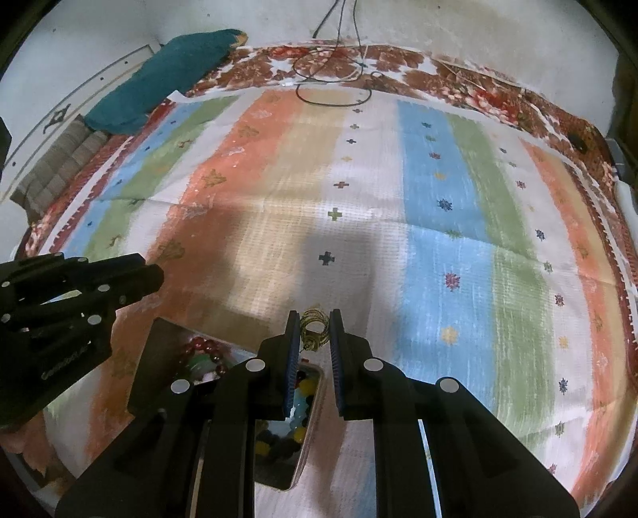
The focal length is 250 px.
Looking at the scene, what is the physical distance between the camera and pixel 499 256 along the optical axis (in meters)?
0.245

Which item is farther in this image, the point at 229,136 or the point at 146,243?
the point at 229,136

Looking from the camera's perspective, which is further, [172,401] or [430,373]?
[430,373]

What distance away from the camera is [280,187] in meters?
0.314

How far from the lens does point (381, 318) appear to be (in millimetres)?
219

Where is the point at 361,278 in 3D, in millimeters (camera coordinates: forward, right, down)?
(243, 44, 17)

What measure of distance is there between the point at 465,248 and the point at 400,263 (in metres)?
0.087

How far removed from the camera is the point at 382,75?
0.523m

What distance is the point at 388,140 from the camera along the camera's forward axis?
0.365 metres

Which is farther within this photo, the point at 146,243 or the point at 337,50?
the point at 337,50

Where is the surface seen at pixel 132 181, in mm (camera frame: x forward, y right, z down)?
(358, -361, -155)

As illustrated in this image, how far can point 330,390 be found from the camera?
18.9 cm

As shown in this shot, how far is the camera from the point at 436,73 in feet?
1.690

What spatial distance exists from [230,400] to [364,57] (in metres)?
0.862

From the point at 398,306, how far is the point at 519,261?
0.193 metres

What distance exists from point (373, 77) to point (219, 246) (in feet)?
1.983

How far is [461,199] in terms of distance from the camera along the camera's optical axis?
0.294 meters
